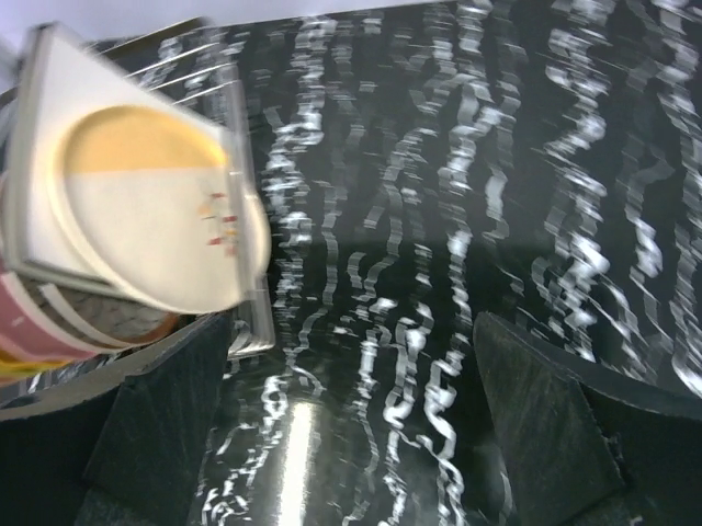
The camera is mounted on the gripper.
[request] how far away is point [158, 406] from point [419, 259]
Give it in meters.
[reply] Around 0.382 meters.
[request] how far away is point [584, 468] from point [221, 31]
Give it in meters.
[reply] Around 0.728 meters.
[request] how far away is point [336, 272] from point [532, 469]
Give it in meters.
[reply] Around 0.382 meters.
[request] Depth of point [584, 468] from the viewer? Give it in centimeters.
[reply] Around 7.9 centimeters.
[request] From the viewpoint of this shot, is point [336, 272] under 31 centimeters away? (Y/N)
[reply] N.
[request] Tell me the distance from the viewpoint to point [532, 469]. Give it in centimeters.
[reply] Around 10.2 centimeters.
